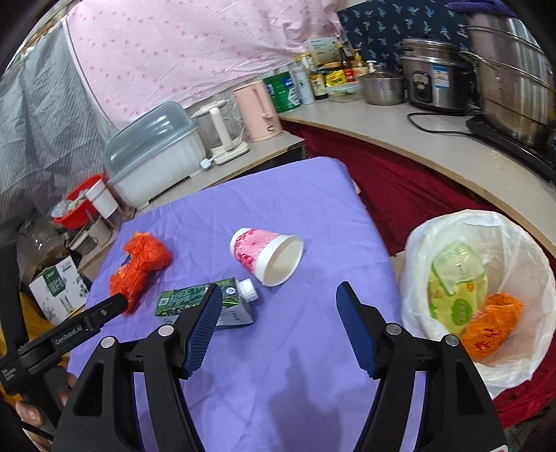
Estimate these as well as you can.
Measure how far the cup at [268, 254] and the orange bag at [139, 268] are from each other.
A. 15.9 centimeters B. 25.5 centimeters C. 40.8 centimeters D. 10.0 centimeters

B. 25.5 centimeters

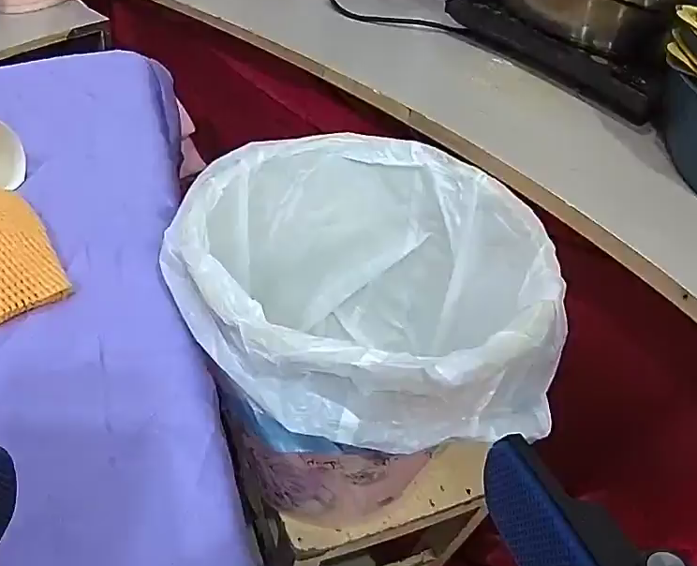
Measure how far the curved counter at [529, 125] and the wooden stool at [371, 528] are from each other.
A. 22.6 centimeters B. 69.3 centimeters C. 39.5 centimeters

C. 39.5 centimeters

